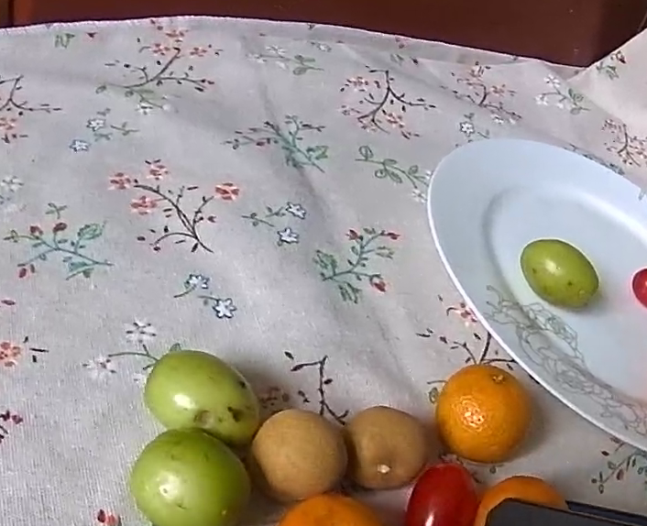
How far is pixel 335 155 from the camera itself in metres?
0.338

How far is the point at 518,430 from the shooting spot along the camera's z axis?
221mm

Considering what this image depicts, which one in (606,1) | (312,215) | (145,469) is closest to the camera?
(145,469)

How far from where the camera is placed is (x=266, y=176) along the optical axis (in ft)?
1.001

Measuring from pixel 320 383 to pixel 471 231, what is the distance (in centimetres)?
11.6

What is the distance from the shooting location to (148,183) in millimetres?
288

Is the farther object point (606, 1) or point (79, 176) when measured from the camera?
point (606, 1)

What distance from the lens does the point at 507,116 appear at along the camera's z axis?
0.422 metres

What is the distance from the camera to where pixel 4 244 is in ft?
0.794

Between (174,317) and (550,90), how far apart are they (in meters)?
0.337

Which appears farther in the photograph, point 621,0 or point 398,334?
point 621,0

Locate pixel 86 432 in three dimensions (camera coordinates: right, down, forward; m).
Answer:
(-0.073, 0.051, 0.196)

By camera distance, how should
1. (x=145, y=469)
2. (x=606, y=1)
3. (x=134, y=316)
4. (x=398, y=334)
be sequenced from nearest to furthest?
(x=145, y=469) < (x=134, y=316) < (x=398, y=334) < (x=606, y=1)

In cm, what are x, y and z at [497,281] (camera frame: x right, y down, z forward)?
(7.5, 0.6, 29.0)

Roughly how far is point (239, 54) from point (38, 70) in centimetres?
11.0

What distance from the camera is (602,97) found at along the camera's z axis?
1.586 ft

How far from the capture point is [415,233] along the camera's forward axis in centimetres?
31.2

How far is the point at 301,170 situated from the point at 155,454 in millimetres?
177

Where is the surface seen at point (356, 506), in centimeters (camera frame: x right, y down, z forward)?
(1.0, 6.5, 17.7)

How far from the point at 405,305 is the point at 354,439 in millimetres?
87

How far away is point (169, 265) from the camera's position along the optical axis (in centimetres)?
25.6

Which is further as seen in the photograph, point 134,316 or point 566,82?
point 566,82

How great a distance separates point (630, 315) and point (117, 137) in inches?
10.16
